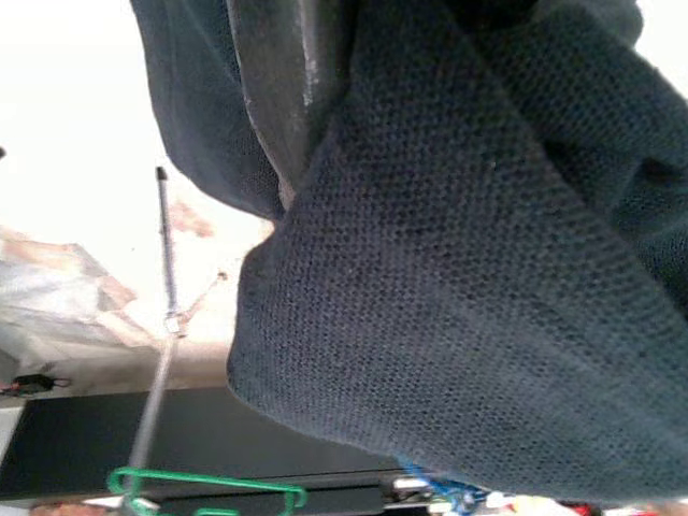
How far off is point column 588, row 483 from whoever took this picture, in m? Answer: approx. 0.061 meters
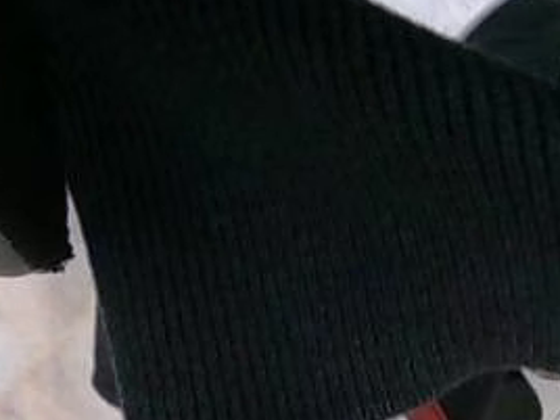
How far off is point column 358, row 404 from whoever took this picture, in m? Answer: approx. 0.073 meters
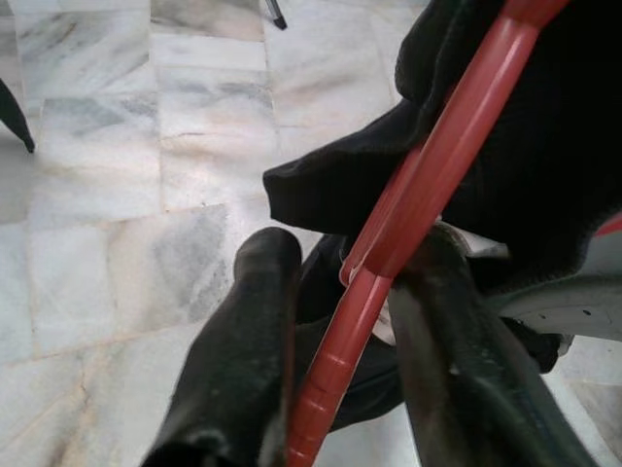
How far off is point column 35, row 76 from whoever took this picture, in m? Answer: approx. 0.998 meters
